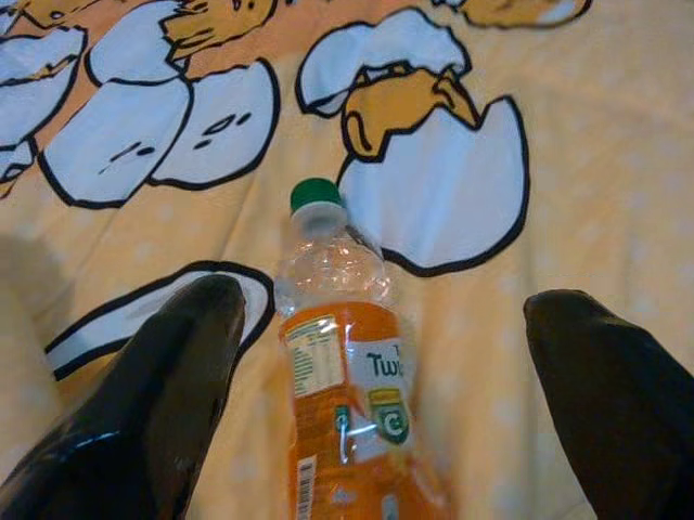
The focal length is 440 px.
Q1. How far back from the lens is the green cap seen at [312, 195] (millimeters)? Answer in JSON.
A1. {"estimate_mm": 243}

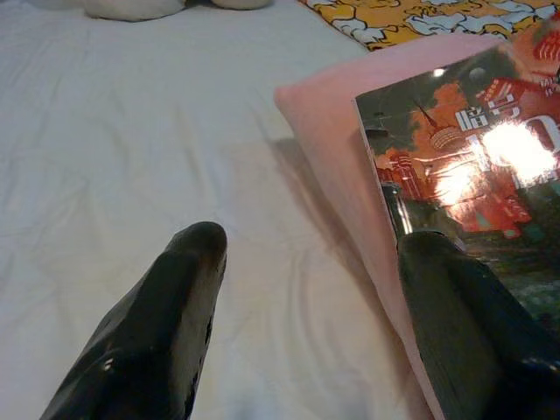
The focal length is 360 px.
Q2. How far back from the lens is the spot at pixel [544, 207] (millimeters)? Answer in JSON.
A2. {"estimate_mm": 185}

